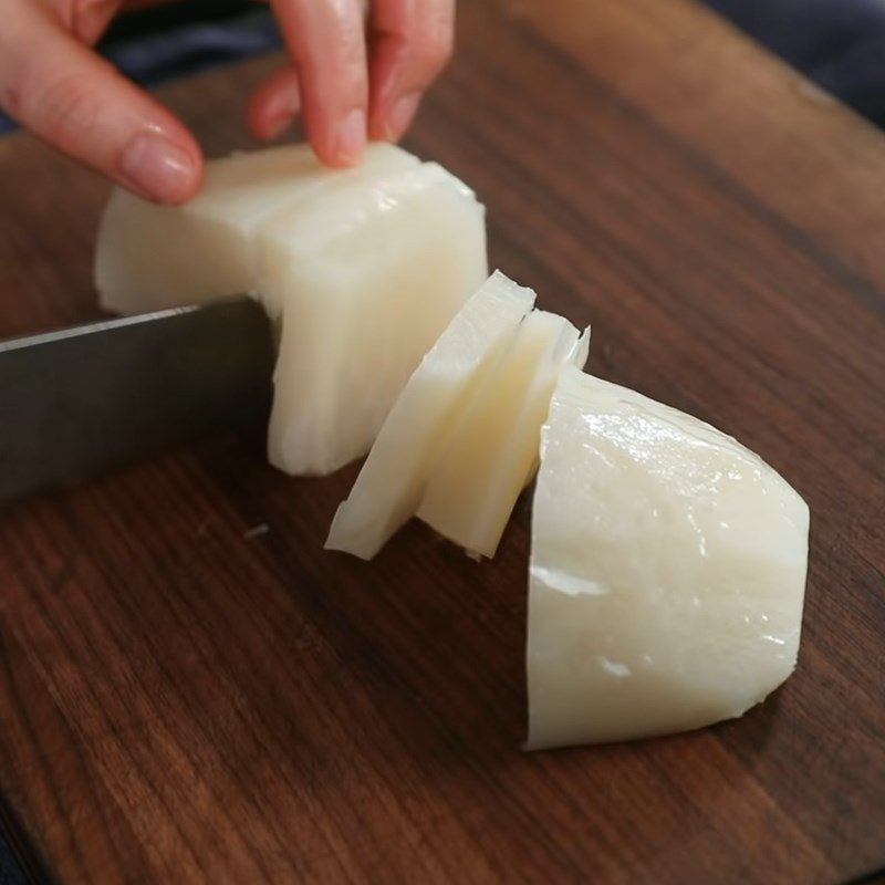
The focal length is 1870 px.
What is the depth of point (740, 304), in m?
0.462
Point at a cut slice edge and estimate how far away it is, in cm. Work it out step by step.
Pixel: (427, 417)
Endpoints: (345, 550), (511, 280)
Size in pixels = √((511 - 345)² + (550 - 280)²) = 317 px
Physical size ≈ 6.5 cm
Depth = focal length × physical size / size in pixels = 1870 × 6.5 / 317 = 38.3 cm
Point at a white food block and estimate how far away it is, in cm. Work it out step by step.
Pixel: (656, 572)
Endpoints: (649, 399), (659, 731)
Size in pixels = √((659 - 649)² + (731 - 399)²) = 332 px
Physical size ≈ 6.4 cm
Depth = focal length × physical size / size in pixels = 1870 × 6.4 / 332 = 36.0 cm
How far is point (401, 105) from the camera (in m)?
0.462
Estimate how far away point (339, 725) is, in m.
0.378
